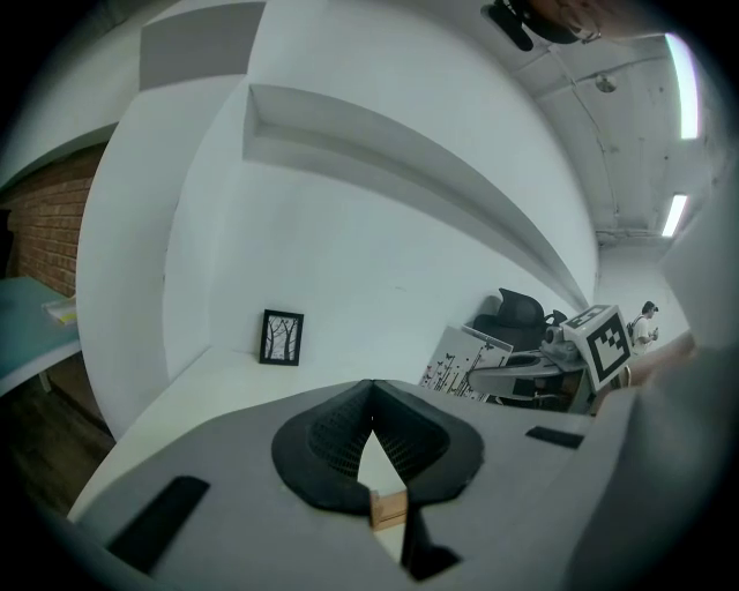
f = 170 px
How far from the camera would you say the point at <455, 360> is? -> 19.8 centimeters
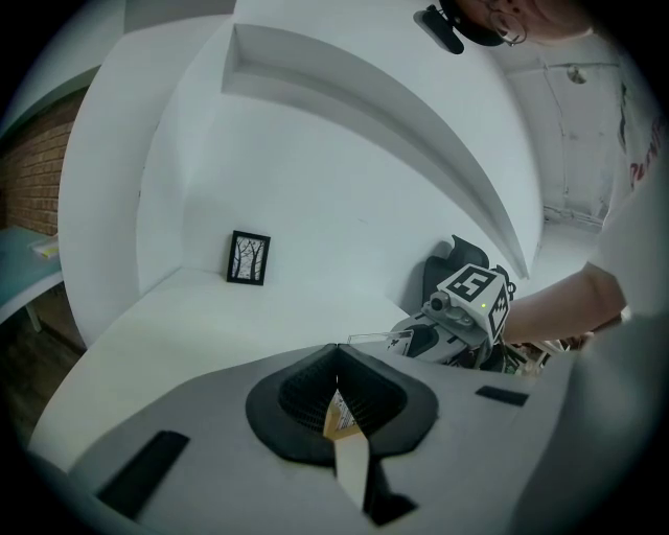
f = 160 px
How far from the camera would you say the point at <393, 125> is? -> 46.3 centimeters
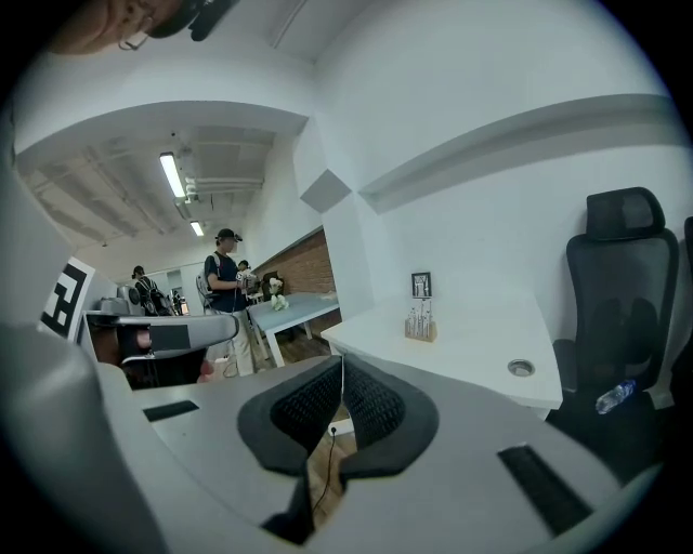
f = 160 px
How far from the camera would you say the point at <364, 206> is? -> 98.6 centimeters
